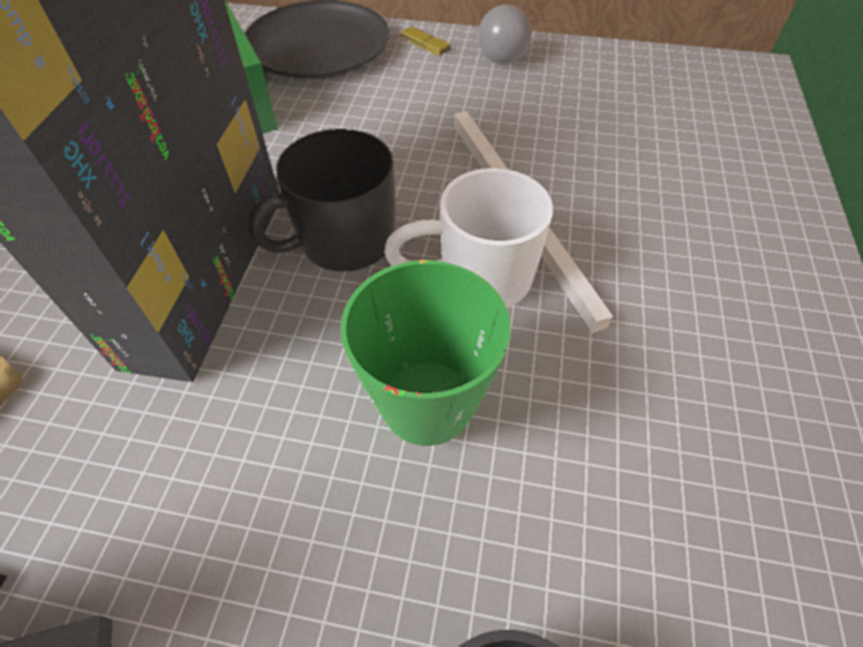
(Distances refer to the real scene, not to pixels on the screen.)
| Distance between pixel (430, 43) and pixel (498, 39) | 9 centimeters |
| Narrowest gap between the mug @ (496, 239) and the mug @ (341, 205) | 2 centimeters |
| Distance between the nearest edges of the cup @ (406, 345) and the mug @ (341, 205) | 8 centimeters |
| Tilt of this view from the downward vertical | 36° |
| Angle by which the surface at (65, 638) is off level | 0° |
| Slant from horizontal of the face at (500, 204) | 88° |
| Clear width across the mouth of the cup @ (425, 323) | 8 centimeters |
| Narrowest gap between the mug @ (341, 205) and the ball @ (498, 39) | 24 centimeters |
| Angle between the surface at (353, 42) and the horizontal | 0° |
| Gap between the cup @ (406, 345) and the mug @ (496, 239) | 4 centimeters |
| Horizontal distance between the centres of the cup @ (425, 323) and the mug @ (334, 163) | 17 centimeters |
